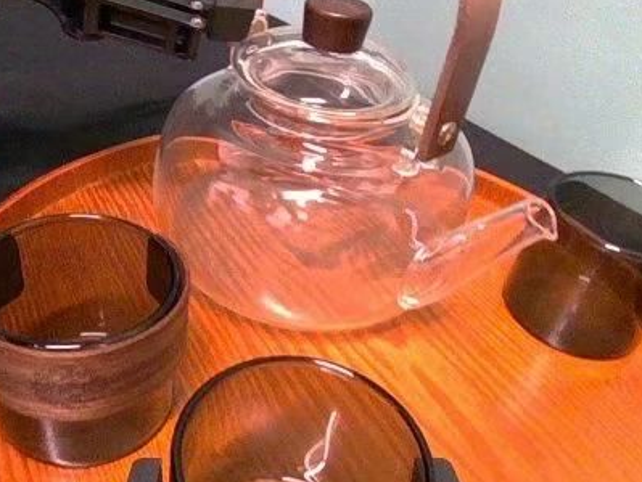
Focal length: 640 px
1. The surface at (306, 18) further away than the surface at (105, 143)? Write 1 for yes and 0 for no.
0
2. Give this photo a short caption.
Clear teapot and cups on a wooden tray
3. From where the camera stands, is the surface at (465, 344) or the surface at (147, 301) closer?
The surface at (147, 301) is nearer.
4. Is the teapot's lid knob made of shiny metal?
No, it looks like dark wood.
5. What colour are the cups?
Dark, smoky brown.
6. Which sits in front relative to the camera, the surface at (494, 185) or the tray seen at (588, 437)?
The tray seen at (588, 437) is closer.
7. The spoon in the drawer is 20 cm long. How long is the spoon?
The spoon is 20 cm long.
